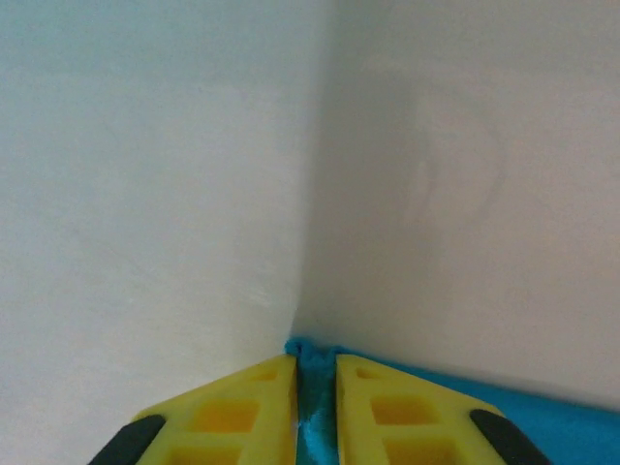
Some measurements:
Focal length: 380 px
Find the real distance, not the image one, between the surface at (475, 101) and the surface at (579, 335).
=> Roughly 0.058 m.
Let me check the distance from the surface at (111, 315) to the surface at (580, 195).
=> Roughly 0.109 m.
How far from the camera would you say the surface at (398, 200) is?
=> Roughly 0.080 m.
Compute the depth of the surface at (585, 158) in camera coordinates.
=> Roughly 0.076 m.
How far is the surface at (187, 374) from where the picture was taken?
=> Roughly 0.095 m.
